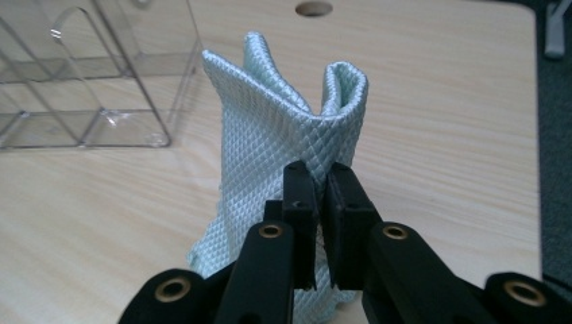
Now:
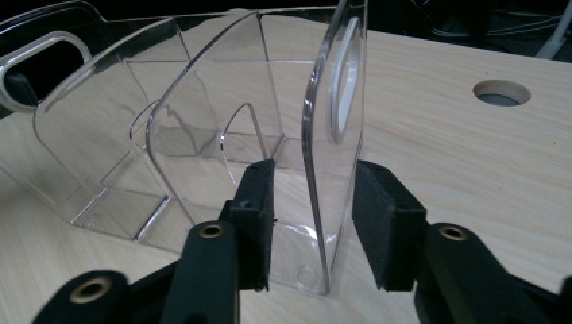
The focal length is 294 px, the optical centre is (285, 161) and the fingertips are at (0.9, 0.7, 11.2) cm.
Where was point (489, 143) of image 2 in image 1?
[299, 42]
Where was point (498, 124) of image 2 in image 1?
[308, 30]
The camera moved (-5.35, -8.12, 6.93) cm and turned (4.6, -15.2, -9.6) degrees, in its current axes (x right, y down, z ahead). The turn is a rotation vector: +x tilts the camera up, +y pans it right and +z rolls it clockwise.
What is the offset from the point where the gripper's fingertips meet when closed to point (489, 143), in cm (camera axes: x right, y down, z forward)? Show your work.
Same point in image 1: (299, 42)
Lens distortion: small
With the camera's turn undone = (299, 42) rotated by (-4.6, 15.2, 9.6) degrees = (397, 73)
Parallax in x = 397 - 489 = -92 px
Pixels from centre = 397 - 285 = 112 px
Depth = (focal length * move right - pixels from centre * move ahead) / parallax = (294 * (-5.35) - 112 * 6.93) / (-92) = (-1572.9 - 776.16) / (-92) = -2349.06 / (-92) = 25.5 cm
Right of the camera = (x - centre x) * depth / focal length = (489 - 285) * 25.5 / 294 = 17.7 cm
Down from the camera = (y - centre y) * depth / focal length = (143 - 161) * 25.5 / 294 = -1.6 cm
Offset = (right, down, depth) - fingertips = (17.7, -1.6, 25.5) - (0.9, 0.7, 11.2) = (16.8, -2.3, 14.3) cm
Would closing now pinch that exact spot? no
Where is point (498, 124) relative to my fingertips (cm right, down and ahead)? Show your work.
Same point in image 1: (308, 30)
Lens distortion: small
With the camera's turn undone = (308, 30) rotated by (-4.6, 15.2, 9.6) degrees = (409, 62)
Parallax in x = 409 - 498 = -89 px
Pixels from centre = 409 - 285 = 124 px
Depth = (focal length * move right - pixels from centre * move ahead) / parallax = (294 * (-5.35) - 124 * 6.93) / (-89) = (-1572.9 - 859.32) / (-89) = -2432.22 / (-89) = 27.3 cm
Right of the camera: about 20.0 cm
Down from the camera: about -3.5 cm
Offset = (right, down, depth) - fingertips = (20.0, -3.5, 27.3) - (0.9, 0.7, 11.2) = (19.1, -4.2, 16.1) cm
Would closing now pinch that exact spot? no
